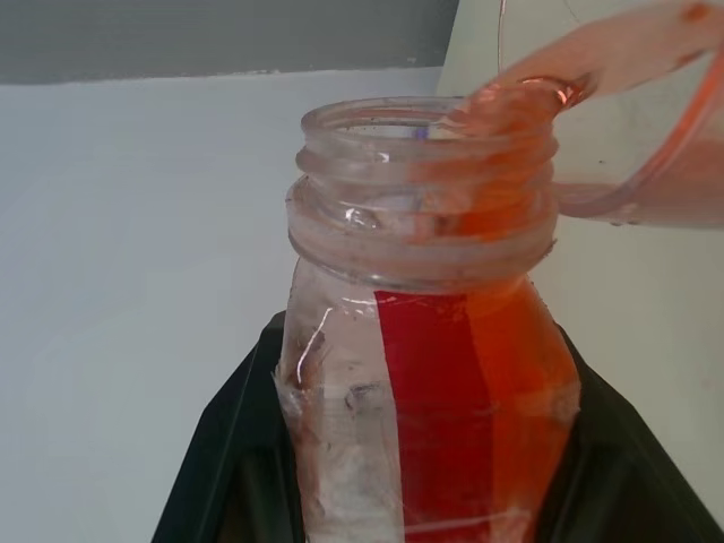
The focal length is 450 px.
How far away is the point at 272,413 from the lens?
0.212 ft

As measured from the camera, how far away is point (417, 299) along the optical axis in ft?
0.21

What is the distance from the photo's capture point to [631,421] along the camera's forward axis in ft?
0.22

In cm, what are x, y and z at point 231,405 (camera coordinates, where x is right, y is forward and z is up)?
(-2.0, 6.7, -2.0)

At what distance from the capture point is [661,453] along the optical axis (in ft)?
0.21

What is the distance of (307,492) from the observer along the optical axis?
0.07 m

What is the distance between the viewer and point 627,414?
0.224 feet

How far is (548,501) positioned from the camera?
0.06 m

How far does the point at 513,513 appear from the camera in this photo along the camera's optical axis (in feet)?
0.21

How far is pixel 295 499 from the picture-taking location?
66 mm

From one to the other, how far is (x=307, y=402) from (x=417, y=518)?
24 millimetres

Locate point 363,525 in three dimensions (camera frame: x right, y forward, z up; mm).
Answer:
(0, 67, -38)

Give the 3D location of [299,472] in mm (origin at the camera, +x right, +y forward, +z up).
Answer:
(-9, 66, -29)
